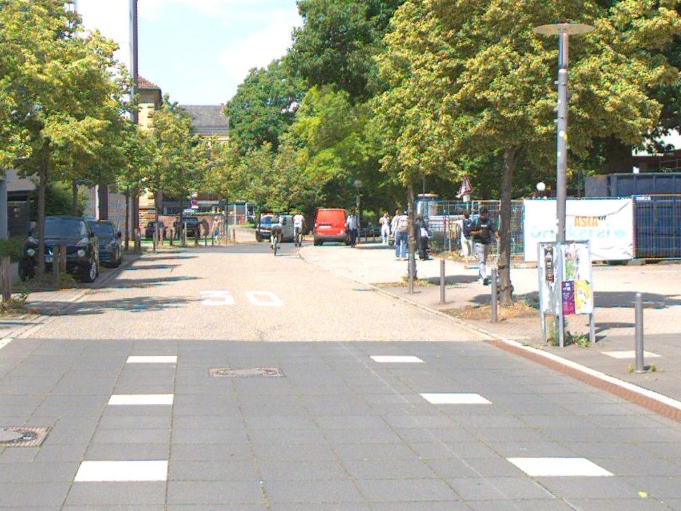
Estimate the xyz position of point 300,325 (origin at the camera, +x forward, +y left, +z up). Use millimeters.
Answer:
(17268, 599, -991)

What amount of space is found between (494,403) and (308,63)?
120 ft

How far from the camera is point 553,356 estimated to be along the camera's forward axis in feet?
45.3

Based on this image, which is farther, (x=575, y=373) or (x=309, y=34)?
(x=309, y=34)

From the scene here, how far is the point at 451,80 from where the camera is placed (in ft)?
60.6

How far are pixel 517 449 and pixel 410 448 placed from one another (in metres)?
0.75

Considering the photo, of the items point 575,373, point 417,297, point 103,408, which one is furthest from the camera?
point 417,297

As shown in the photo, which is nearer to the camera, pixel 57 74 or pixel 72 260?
pixel 57 74

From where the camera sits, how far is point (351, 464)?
7503mm

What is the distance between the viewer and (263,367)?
41.1 feet

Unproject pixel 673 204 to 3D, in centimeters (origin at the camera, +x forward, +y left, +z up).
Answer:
(3553, -1013, 148)

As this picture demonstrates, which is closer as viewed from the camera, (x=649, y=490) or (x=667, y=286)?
(x=649, y=490)

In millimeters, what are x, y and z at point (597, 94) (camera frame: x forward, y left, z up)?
(17889, -3952, 2363)

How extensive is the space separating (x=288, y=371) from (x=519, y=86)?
723 cm

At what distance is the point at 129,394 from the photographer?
33.8 ft

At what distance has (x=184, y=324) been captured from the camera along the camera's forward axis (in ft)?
56.2

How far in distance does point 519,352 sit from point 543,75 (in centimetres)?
530

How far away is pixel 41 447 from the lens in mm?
7994

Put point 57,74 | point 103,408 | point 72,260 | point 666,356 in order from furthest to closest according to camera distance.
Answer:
point 72,260 → point 57,74 → point 666,356 → point 103,408

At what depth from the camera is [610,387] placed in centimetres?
1129

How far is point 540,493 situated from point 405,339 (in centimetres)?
877

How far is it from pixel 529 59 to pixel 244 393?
9.10 metres

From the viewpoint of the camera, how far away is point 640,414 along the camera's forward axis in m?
9.77
